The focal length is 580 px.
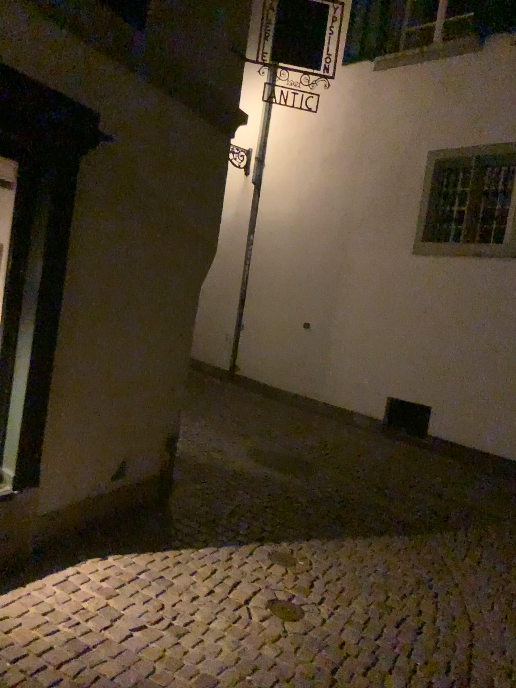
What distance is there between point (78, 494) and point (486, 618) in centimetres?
254

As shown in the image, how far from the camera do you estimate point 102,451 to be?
12.0ft

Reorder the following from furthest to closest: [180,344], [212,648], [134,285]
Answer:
[180,344] > [134,285] > [212,648]

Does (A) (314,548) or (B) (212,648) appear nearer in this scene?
(B) (212,648)

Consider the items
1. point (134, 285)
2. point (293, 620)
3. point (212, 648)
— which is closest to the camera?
point (212, 648)

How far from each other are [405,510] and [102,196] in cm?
353

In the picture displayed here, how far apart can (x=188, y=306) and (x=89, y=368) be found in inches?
40.6

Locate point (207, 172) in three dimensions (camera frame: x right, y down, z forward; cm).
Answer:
(-37, -120, 421)

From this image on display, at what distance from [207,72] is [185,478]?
3110mm

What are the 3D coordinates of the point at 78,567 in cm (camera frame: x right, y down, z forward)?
(-97, 125, 311)

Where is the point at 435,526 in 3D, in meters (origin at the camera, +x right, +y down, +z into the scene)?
(1.45, 1.54, 4.66)

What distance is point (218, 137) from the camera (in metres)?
4.24

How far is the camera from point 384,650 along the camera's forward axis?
286cm

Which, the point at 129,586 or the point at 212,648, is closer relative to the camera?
the point at 212,648

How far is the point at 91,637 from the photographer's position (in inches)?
101

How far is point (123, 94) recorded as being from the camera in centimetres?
334

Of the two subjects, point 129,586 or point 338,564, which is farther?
point 338,564

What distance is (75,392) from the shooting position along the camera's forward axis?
338cm

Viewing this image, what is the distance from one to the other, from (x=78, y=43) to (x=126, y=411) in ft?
7.20

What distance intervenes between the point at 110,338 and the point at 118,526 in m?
1.22

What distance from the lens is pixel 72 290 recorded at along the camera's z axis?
10.6 feet

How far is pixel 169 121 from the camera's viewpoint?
374 centimetres

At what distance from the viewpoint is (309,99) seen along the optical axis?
4.51 meters
